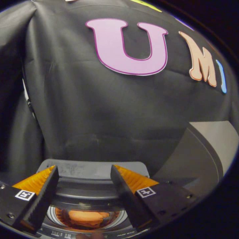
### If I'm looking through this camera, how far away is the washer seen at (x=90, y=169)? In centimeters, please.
30.1 centimeters

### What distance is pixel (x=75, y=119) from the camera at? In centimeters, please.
41.5 centimeters

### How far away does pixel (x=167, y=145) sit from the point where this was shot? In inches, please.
21.5 inches

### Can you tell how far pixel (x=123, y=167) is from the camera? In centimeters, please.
32.8 centimeters

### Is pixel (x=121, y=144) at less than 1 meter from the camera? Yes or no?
yes

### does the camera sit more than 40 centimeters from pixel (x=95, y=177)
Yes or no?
no

